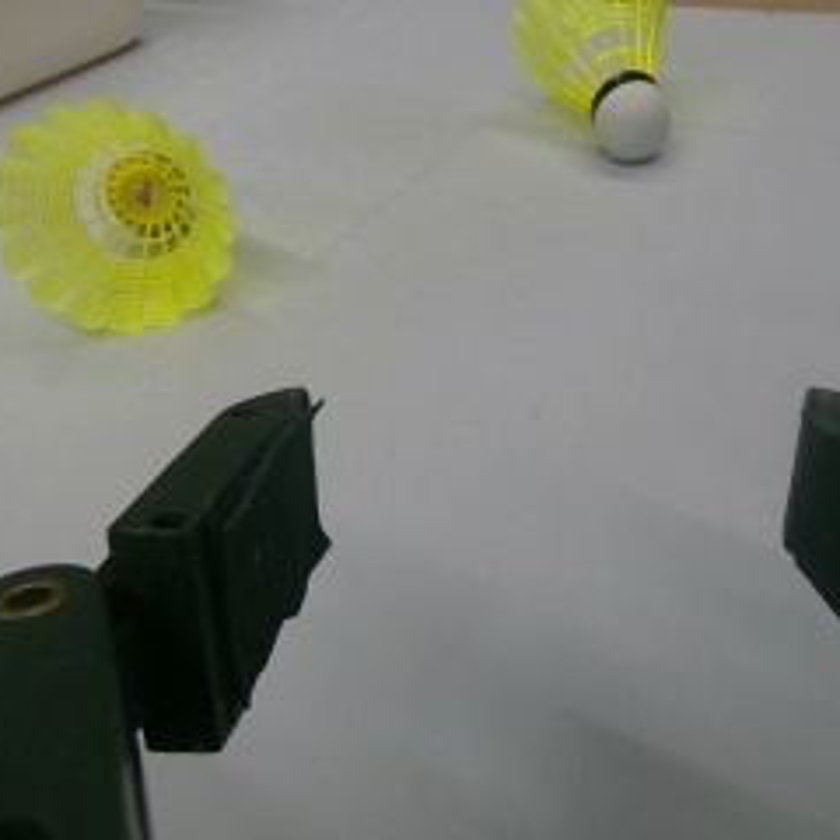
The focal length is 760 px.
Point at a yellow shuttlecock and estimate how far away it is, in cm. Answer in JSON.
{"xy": [110, 211], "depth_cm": 24.7}
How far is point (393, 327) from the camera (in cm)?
21.7
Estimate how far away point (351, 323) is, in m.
0.22
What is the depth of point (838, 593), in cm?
9.1
